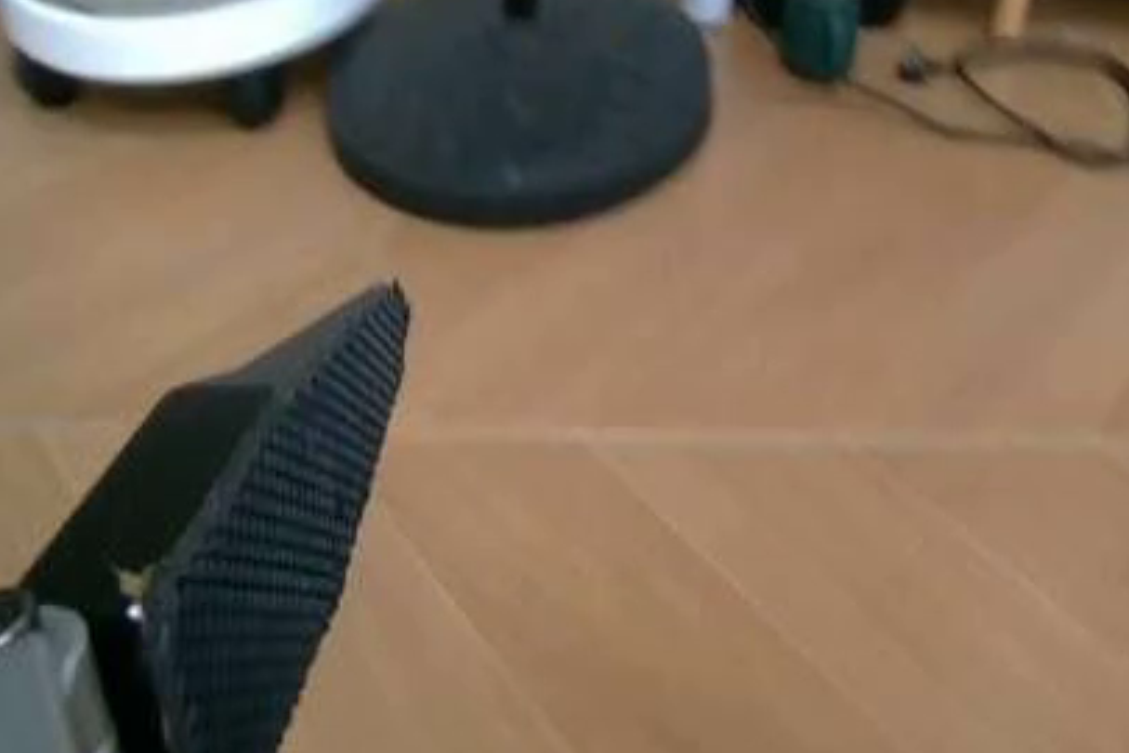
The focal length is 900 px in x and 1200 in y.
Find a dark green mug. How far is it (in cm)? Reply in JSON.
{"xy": [820, 20], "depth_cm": 102.3}
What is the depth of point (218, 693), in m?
0.08
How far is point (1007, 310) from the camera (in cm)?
82.0
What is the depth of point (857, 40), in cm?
113.9
